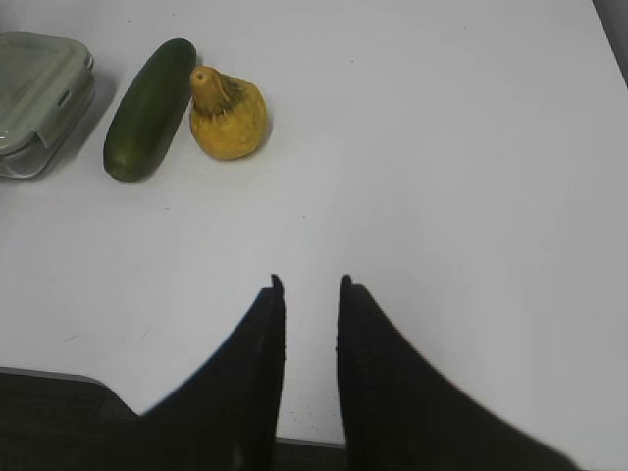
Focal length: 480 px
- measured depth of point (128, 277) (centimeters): 37.2
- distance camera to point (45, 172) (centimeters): 42.9
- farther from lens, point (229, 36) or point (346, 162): point (229, 36)
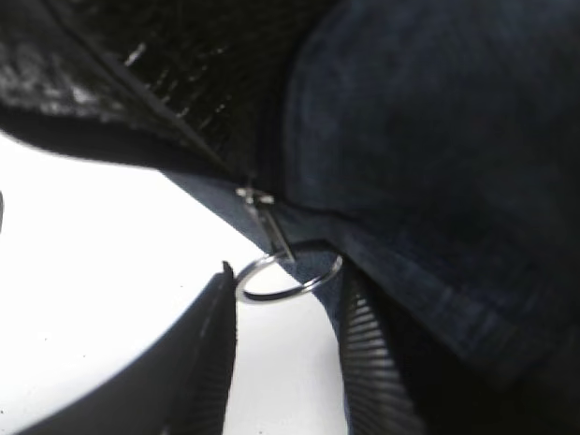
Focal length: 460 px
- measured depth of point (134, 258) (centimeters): 23.5
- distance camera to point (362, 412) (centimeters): 10.1
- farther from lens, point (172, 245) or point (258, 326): point (172, 245)
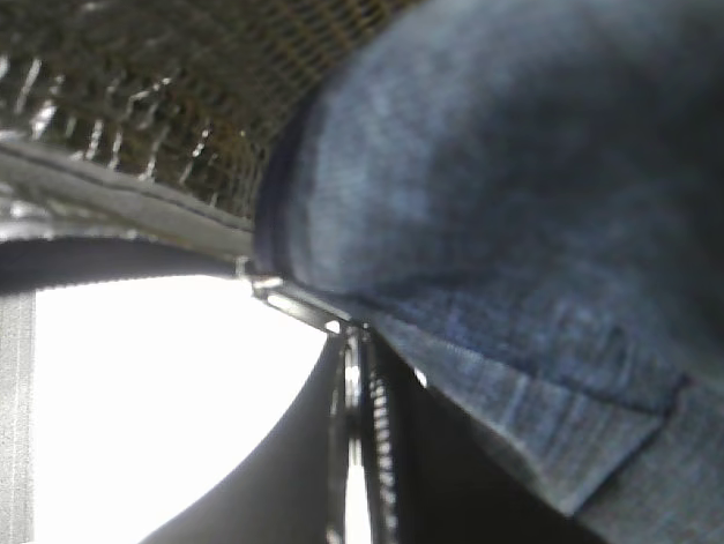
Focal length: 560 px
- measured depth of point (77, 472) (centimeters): 22.7
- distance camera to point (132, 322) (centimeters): 25.5
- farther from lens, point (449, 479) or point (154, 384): point (154, 384)
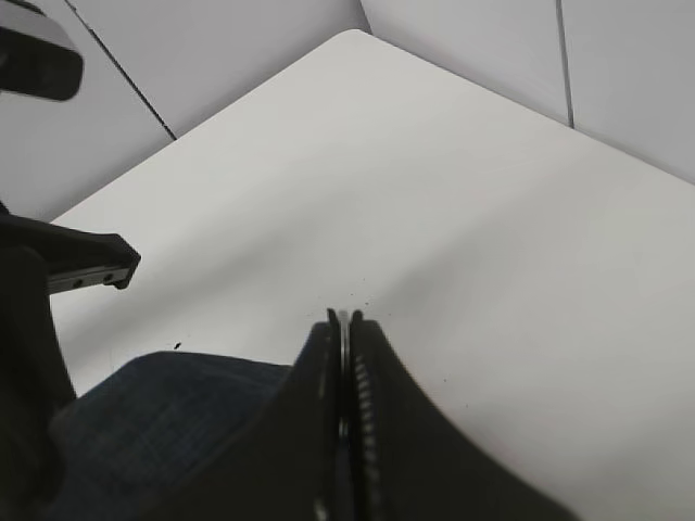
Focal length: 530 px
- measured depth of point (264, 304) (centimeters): 44.1
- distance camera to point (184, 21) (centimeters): 64.7
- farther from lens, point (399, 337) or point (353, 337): point (399, 337)
